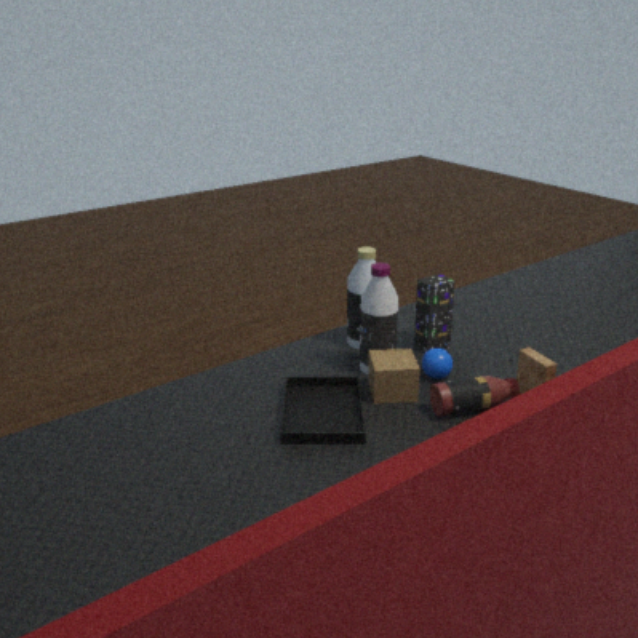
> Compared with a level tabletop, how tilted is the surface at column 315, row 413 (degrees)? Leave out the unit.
0
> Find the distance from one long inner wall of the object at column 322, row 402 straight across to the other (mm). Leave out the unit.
109
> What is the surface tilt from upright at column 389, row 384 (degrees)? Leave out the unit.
0
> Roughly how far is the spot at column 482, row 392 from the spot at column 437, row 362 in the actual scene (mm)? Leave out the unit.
102
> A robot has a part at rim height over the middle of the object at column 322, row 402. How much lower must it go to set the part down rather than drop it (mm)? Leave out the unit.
15
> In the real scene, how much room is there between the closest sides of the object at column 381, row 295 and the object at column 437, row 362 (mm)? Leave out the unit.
43
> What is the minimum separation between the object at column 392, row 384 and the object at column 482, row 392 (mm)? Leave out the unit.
18
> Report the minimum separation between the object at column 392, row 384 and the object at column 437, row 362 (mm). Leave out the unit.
21
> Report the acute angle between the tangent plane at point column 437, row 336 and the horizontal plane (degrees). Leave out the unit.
90
